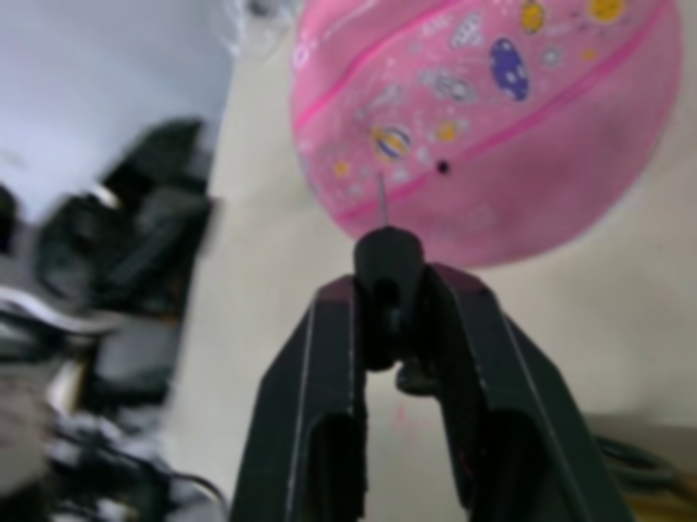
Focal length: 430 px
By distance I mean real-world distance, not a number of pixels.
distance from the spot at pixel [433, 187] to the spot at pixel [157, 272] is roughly 139 millimetres
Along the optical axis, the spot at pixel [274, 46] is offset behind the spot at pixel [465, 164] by 416 millimetres.
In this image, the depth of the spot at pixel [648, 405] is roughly 184 millimetres.
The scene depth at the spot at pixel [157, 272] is 209 millimetres.
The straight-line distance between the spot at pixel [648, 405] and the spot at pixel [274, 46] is 605 millimetres.
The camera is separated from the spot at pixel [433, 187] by 198 millimetres.
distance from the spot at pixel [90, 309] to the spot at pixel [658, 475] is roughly 261 millimetres
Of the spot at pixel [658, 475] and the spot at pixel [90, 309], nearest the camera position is the spot at pixel [658, 475].
